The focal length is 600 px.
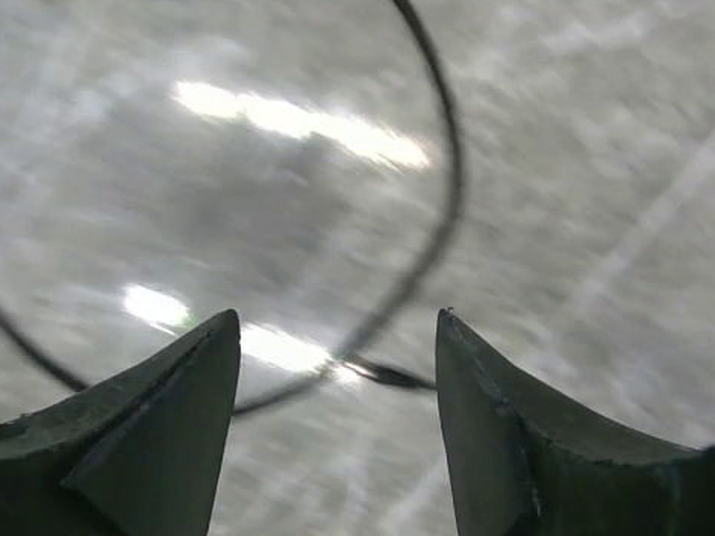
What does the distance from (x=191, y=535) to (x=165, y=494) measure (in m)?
0.020

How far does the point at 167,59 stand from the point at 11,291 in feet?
0.503

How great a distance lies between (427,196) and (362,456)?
0.128 metres

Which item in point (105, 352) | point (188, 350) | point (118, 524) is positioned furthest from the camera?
point (105, 352)

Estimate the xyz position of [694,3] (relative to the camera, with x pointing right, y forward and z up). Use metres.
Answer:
(0.144, 0.250, 0.113)

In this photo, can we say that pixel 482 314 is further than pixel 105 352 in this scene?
No

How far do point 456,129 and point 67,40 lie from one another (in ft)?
0.694

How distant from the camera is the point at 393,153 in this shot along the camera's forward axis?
279mm

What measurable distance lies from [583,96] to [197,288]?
20.5cm

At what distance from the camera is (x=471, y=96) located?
0.888 ft

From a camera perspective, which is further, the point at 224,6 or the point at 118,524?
the point at 224,6

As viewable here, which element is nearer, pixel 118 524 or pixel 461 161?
pixel 118 524

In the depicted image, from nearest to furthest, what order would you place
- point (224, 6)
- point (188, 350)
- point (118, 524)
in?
1. point (118, 524)
2. point (188, 350)
3. point (224, 6)

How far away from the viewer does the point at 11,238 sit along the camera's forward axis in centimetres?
32.4

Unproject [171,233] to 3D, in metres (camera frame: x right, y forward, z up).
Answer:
(-0.095, 0.304, 0.017)

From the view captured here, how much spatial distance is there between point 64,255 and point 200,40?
0.135 meters

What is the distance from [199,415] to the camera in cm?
11.3

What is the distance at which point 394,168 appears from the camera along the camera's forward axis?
0.279 metres

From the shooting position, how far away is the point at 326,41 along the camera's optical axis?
0.929ft

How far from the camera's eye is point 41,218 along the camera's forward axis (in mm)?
319

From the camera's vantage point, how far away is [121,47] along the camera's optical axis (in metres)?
0.305

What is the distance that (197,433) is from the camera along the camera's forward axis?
0.113m

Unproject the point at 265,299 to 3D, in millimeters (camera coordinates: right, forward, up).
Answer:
(-45, 295, -15)
